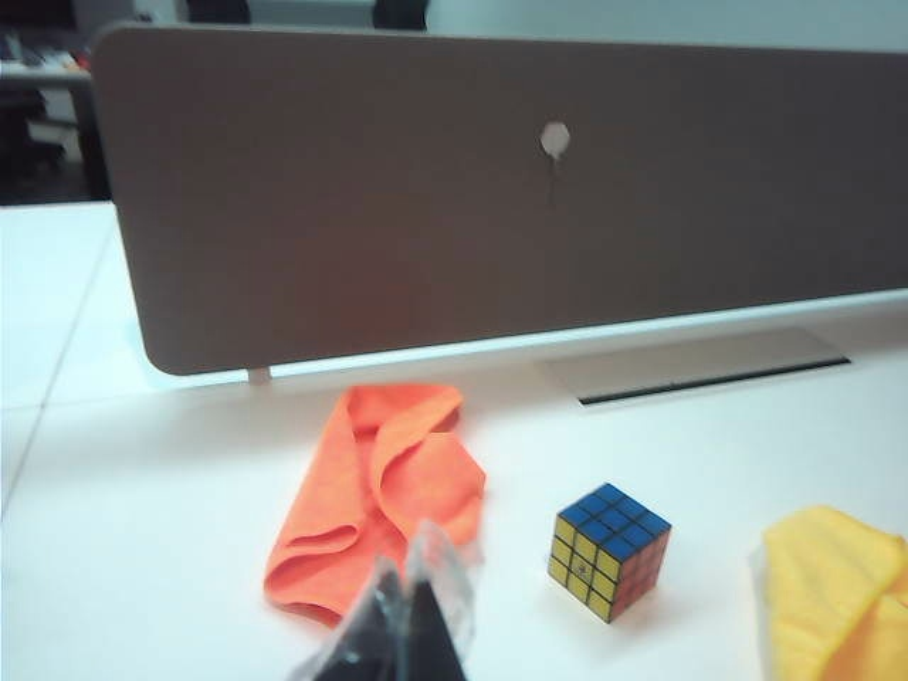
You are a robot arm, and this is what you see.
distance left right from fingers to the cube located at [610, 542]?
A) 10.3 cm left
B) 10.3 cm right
B

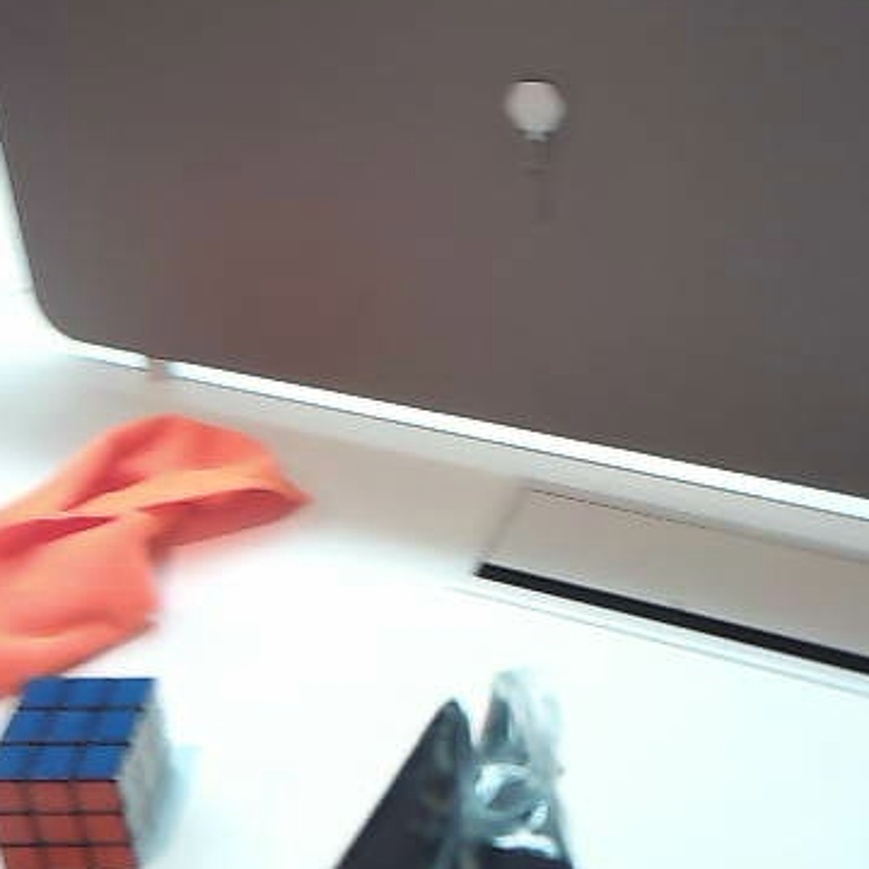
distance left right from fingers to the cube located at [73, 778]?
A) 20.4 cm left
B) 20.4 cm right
A

